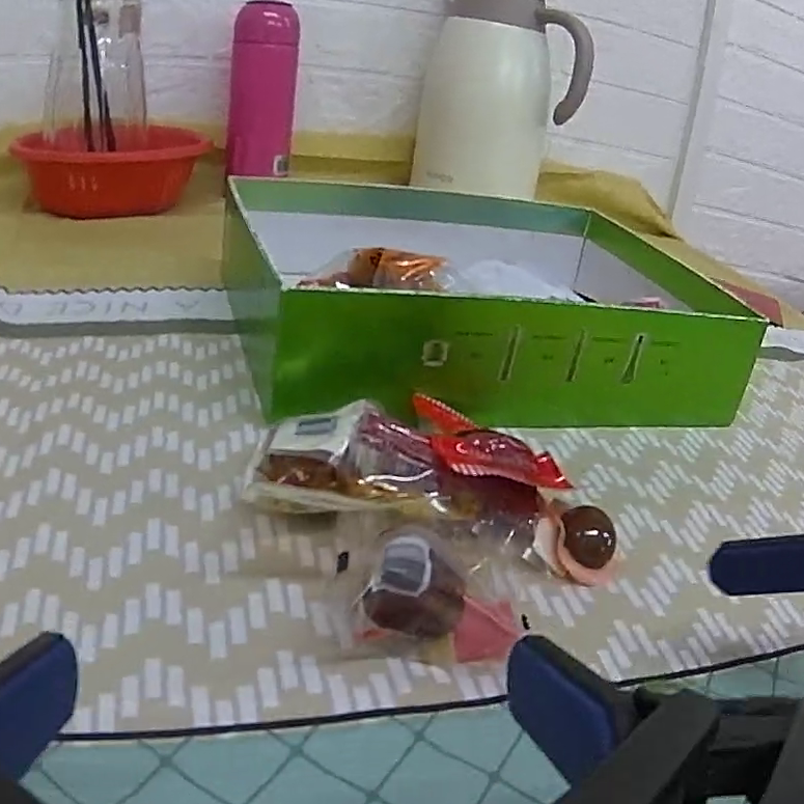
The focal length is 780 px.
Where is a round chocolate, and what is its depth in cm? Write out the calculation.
Position in the image: (589, 533)
Opposite edges: (589, 505), (589, 569)
Span in pixels = 569 - 505 = 64 px
Physical span: about 2.5 cm
Depth = focal length * physical span / span in pixels = 780 * 2.5 / 64 = 30.5 cm
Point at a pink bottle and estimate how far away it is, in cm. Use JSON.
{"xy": [267, 27], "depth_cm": 63.0}
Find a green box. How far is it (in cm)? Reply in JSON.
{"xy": [508, 360], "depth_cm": 35.2}
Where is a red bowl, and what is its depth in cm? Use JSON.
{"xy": [134, 182], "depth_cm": 60.3}
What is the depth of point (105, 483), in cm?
30.3
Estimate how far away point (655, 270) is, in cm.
47.3
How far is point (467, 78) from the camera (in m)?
0.671
